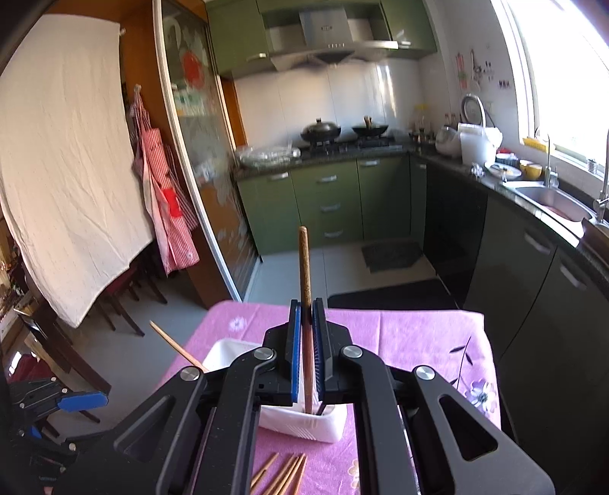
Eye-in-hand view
How far does the camera sit from the surface at (x=453, y=130)?
(a) 101 cm (b) 25 cm (c) 12 cm (d) 50 cm
(a) 101 cm
distance from camera to the surface at (x=330, y=201)?
(a) 169 cm (b) 442 cm (c) 715 cm (d) 274 cm
(a) 169 cm
Out of the surface at (x=176, y=318) and the surface at (x=332, y=254), which is closer in?
(a) the surface at (x=332, y=254) (b) the surface at (x=176, y=318)
(b) the surface at (x=176, y=318)
Estimate the camera's range to the surface at (x=436, y=119).
(a) 1371 cm (b) 154 cm (c) 662 cm (d) 319 cm
(b) 154 cm
Checking: how far is the surface at (x=426, y=134) from my camera right now?
(a) 71 cm (b) 156 cm (c) 33 cm (d) 15 cm
(b) 156 cm
